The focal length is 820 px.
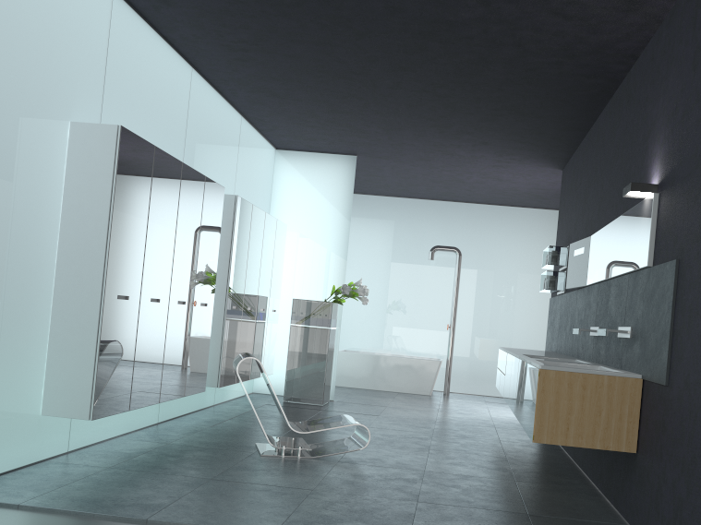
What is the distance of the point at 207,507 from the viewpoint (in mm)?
5243

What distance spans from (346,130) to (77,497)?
22.7ft

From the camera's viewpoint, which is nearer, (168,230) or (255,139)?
(168,230)

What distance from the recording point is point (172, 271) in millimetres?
7586

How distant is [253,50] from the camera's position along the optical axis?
8.11m

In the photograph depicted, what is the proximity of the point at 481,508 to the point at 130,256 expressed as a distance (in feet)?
11.0

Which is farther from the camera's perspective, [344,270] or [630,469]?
[344,270]

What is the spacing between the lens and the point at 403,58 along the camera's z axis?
7854 mm

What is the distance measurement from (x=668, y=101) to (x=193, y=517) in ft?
14.1

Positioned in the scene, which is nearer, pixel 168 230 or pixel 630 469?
pixel 630 469

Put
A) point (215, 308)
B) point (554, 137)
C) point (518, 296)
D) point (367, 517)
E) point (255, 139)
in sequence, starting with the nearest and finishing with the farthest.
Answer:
point (367, 517) < point (215, 308) < point (554, 137) < point (255, 139) < point (518, 296)

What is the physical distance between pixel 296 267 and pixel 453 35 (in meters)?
6.14

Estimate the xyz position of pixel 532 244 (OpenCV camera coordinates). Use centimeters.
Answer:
(358, -36, 1598)

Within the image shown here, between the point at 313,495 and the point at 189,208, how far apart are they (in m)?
3.29

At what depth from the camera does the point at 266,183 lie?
40.7ft

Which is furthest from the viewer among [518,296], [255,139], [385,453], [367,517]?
[518,296]

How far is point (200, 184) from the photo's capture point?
323 inches

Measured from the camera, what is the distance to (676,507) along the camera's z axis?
4.57 m

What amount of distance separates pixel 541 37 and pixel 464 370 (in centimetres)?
992

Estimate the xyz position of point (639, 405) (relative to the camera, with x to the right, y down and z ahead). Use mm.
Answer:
(2050, 1014, 5665)

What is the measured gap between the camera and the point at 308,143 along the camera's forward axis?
12189 mm

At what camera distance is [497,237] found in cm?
1608

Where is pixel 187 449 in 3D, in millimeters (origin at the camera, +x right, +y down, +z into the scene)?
(-1443, 1658, 7240)
